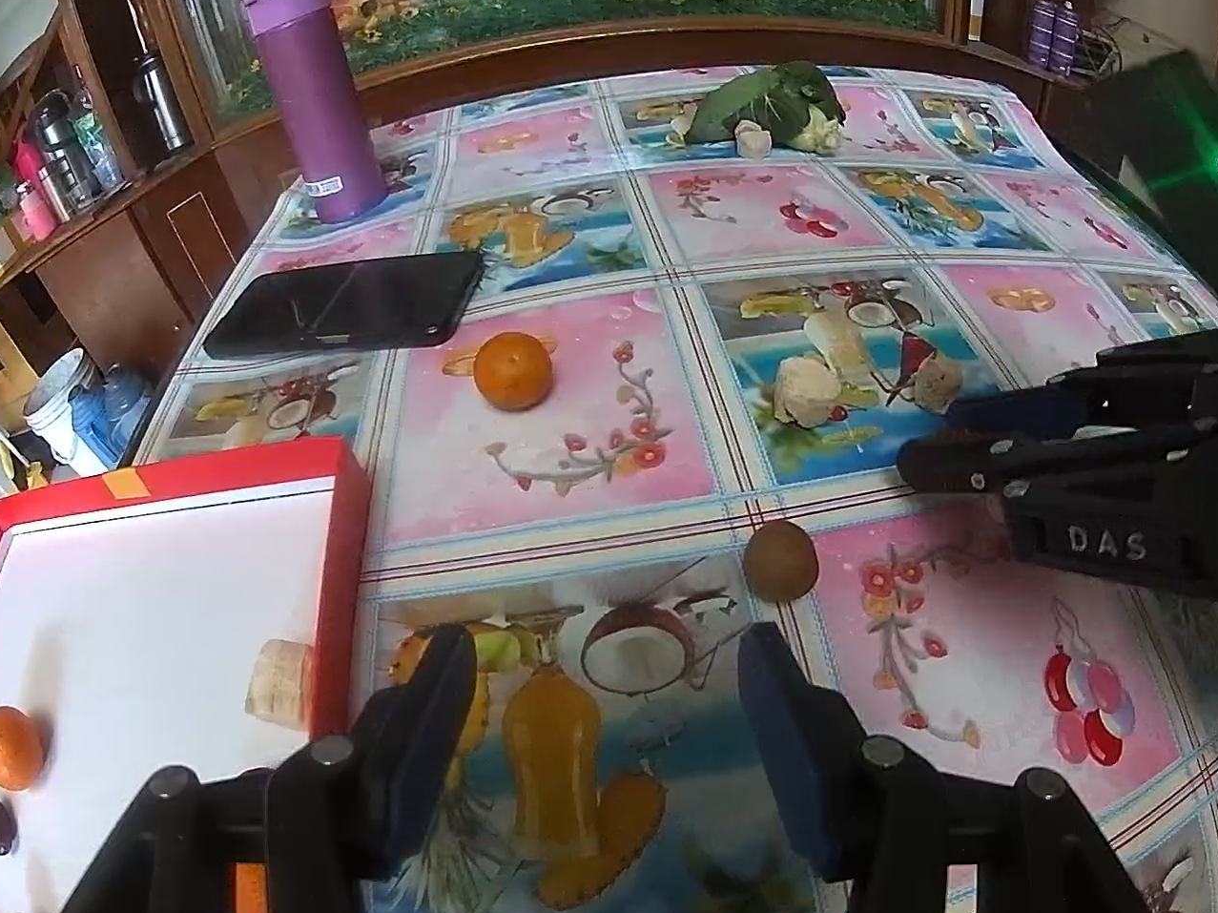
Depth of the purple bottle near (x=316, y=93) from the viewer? 31.7 centimetres
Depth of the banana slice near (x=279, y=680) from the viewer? 14.7 centimetres
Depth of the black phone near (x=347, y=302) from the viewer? 29.0 centimetres
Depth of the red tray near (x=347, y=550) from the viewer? 18.9 centimetres
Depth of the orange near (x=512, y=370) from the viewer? 22.4 centimetres
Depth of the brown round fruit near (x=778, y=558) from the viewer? 16.4 centimetres
